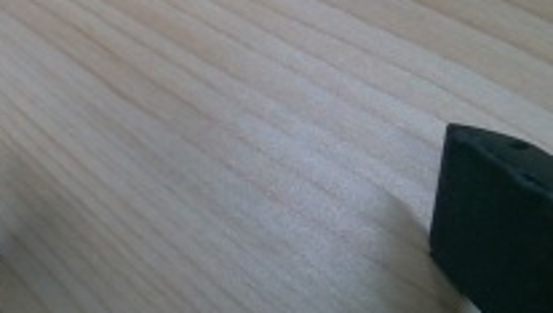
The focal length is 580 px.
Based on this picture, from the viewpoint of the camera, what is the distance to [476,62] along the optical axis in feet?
0.45

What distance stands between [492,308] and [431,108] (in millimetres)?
53

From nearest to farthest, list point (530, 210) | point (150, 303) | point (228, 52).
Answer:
point (530, 210)
point (150, 303)
point (228, 52)

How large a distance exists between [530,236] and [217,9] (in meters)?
0.08

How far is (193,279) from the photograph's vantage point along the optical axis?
105 millimetres

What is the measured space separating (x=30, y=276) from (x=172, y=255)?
0.03 m

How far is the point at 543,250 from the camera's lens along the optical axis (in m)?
0.08

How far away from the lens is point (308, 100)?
4.91 inches

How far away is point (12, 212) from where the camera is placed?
0.10 metres

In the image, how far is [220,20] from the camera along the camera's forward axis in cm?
13.0

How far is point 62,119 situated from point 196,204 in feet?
0.11

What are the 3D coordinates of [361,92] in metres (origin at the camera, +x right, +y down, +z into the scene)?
(0.017, -0.014, 0.128)

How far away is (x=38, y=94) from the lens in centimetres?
11.4

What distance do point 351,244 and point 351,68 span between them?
0.129 feet

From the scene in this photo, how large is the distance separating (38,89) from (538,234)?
0.298 feet

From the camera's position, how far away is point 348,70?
12.9cm

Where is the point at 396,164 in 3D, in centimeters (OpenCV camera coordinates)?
(2.3, 0.1, 12.2)

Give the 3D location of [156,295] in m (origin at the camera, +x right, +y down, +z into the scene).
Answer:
(-0.021, 0.025, 0.102)

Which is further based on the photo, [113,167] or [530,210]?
[113,167]

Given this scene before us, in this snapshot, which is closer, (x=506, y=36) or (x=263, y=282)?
(x=263, y=282)

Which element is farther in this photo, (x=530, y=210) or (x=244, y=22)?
(x=244, y=22)

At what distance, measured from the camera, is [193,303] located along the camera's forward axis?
0.338ft

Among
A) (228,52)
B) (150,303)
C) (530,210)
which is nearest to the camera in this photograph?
(530,210)
